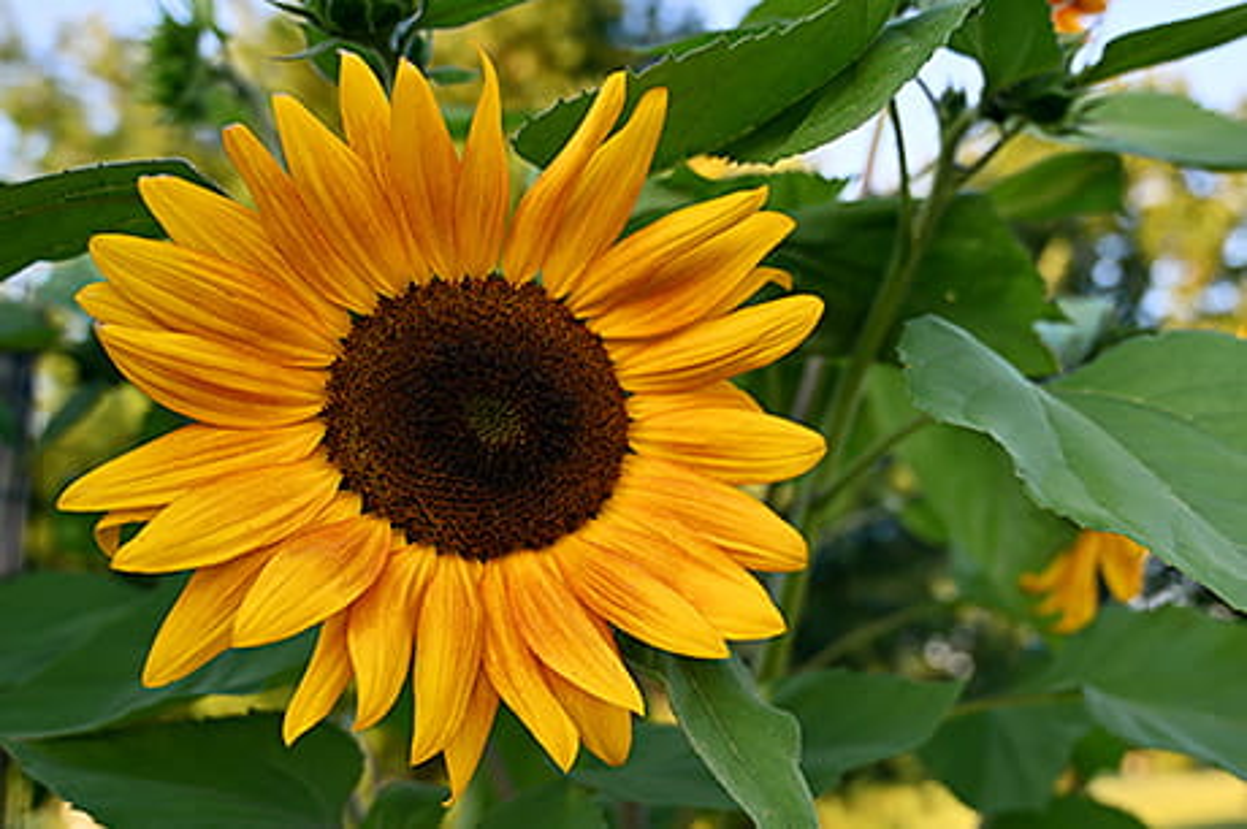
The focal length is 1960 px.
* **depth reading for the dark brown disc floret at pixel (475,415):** 431 millimeters
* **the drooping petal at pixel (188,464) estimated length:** 53 millimeters
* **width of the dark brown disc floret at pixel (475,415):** 59 millimeters
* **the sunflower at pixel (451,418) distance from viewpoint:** 426 millimeters
